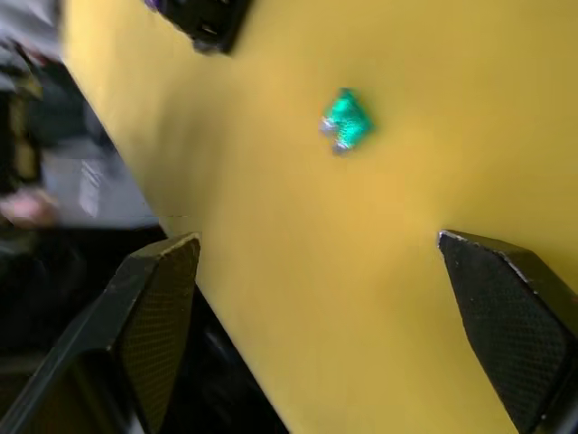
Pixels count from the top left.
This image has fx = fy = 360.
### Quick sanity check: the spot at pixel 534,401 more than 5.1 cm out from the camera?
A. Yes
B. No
A

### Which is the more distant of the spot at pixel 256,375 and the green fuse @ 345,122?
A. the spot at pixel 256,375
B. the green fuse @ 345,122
A

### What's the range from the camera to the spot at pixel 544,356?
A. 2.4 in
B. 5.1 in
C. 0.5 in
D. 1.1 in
A

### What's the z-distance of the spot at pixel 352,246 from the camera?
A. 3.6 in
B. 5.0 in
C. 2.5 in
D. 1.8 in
B

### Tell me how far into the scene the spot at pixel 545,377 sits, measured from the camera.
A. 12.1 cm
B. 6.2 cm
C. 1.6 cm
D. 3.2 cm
B

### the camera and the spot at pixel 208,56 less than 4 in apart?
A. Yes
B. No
B

